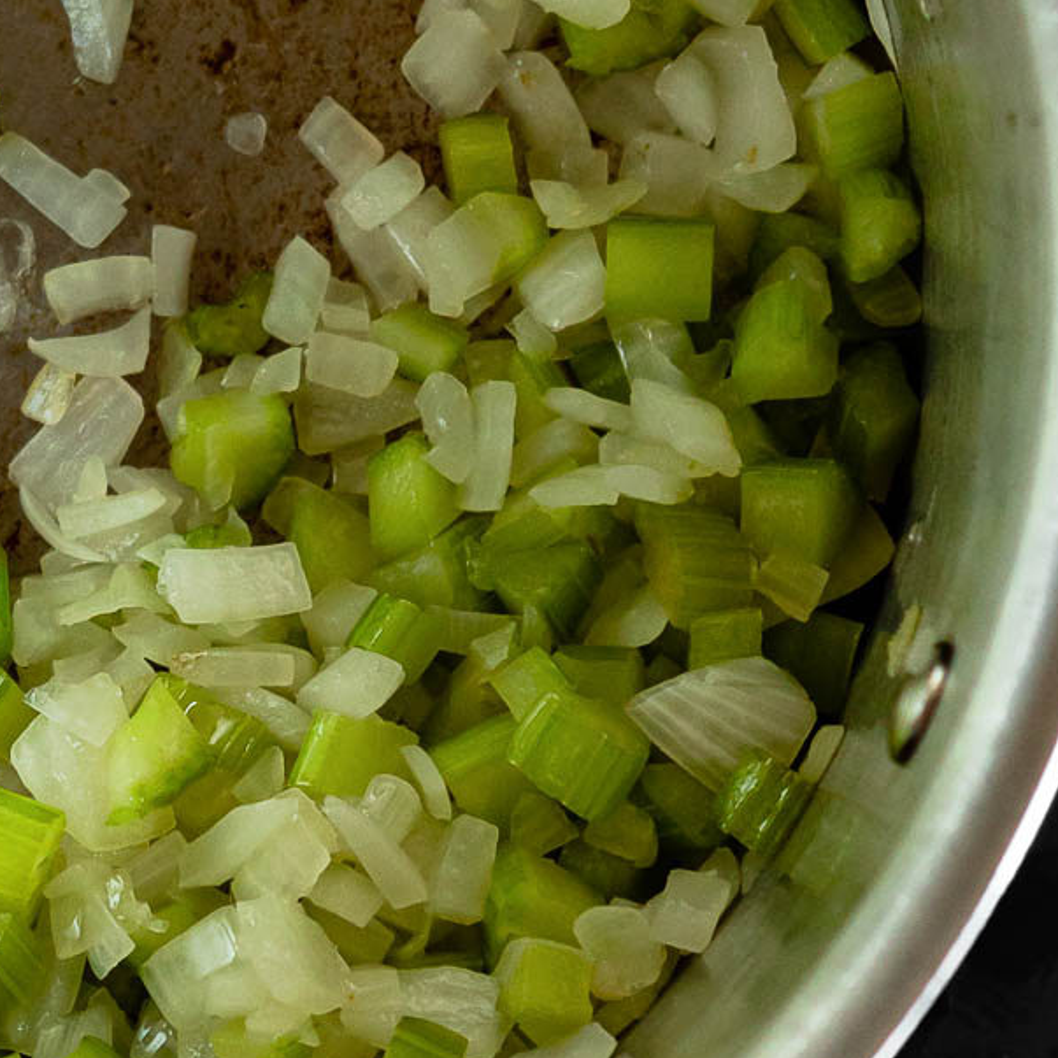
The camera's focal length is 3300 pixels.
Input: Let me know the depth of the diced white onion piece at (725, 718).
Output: 38.7 cm
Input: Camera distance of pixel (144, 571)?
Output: 40.9 cm
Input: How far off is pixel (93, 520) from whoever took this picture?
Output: 40.9 cm
